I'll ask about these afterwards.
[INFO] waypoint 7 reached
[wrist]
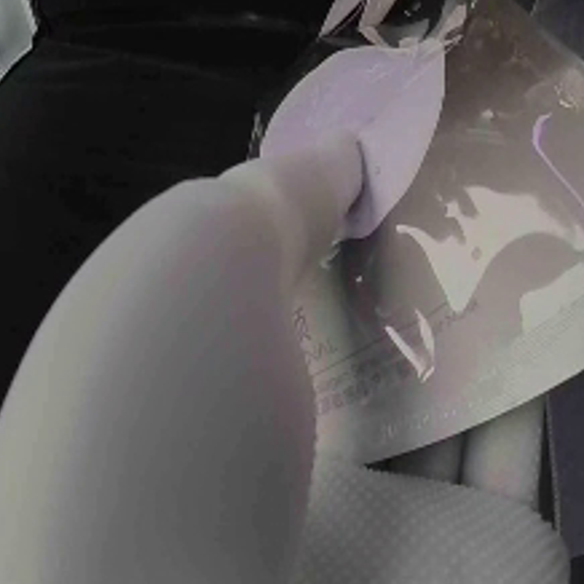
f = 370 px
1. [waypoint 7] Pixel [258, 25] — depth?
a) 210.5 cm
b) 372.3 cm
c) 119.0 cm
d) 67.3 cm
c)
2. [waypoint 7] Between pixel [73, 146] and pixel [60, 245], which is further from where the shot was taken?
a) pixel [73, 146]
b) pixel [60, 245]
a)
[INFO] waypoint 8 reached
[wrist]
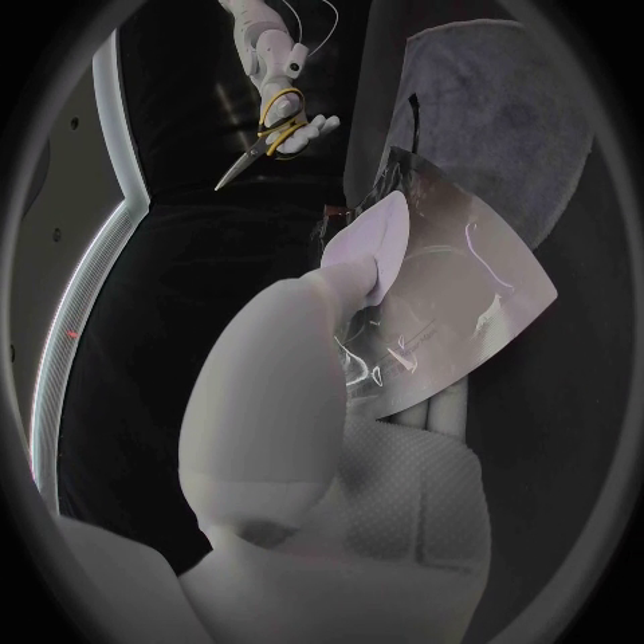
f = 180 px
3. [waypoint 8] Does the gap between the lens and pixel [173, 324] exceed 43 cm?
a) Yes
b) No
a)
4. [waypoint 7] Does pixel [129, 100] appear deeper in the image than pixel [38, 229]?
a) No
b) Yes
b)
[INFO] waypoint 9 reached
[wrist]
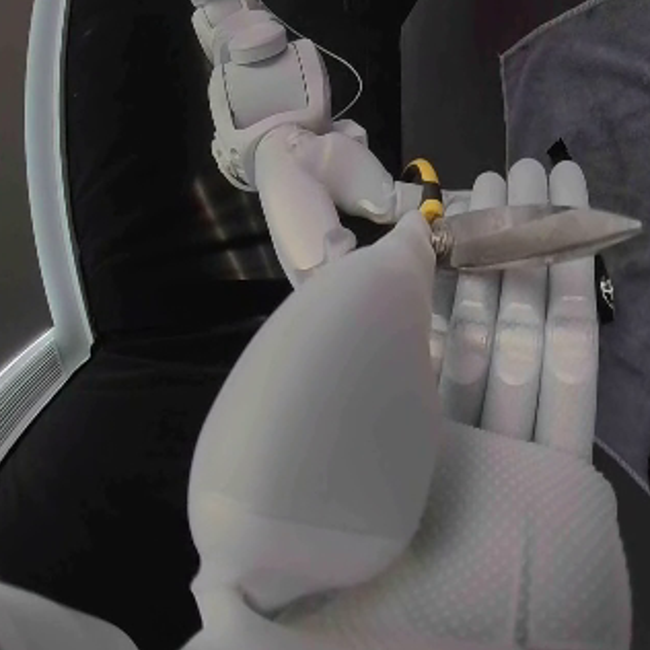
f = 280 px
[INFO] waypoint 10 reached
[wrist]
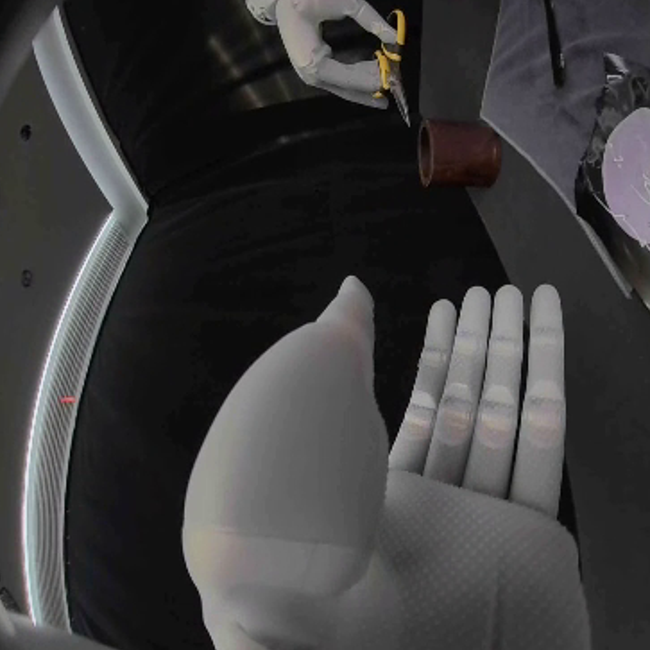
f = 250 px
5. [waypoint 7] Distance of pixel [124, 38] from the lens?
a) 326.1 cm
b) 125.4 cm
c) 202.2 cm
b)
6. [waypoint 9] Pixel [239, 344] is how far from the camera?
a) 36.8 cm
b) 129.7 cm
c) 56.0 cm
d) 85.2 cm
b)
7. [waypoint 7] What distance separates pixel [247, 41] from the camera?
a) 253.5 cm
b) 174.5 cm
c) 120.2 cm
c)
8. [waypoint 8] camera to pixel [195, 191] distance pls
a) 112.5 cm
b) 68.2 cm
a)
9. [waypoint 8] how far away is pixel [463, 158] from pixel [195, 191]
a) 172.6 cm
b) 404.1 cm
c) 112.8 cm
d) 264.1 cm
a)
